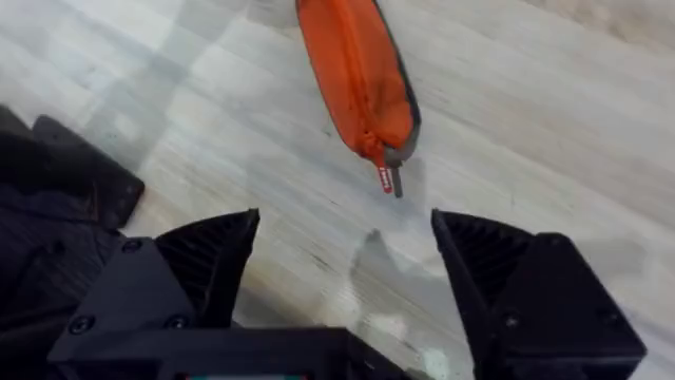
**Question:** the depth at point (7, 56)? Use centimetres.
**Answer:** Approximately 56.6 cm.

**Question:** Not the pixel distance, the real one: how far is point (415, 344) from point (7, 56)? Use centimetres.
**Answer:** They're about 68.7 cm apart.

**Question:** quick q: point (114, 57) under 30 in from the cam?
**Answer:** Yes

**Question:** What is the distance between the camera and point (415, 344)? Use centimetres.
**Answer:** 38.9 cm from the camera.

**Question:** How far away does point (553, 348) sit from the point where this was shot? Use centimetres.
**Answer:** That's 10.0 cm.

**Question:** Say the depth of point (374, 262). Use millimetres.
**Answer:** Close to 406 mm.

